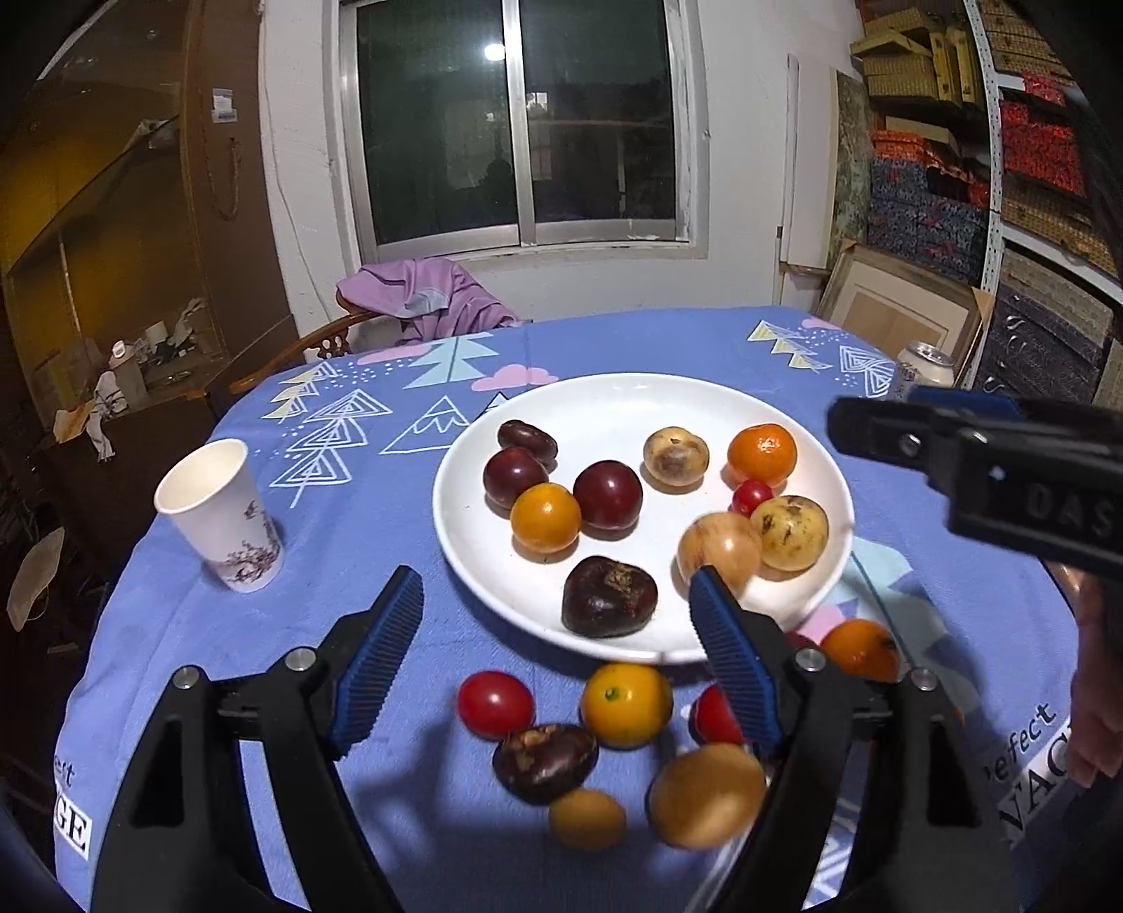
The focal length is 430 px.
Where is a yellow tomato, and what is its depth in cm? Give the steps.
Pixel: (546, 518)
Endpoints: (521, 543), (571, 493)
Size in the image = √((571 - 521)² + (543 - 493)²) = 71 px
Physical size ≈ 3.7 cm
Distance = focal length · physical size / size in the image = 430 · 3.7 / 71 = 22.4 cm
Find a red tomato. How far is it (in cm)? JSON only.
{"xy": [495, 702], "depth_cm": 15.2}
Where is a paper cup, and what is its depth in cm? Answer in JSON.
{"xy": [218, 516], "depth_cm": 18.9}
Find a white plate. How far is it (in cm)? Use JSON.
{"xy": [611, 414], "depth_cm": 34.3}
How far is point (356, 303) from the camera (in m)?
0.96
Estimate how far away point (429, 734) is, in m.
0.16
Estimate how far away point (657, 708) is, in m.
0.14
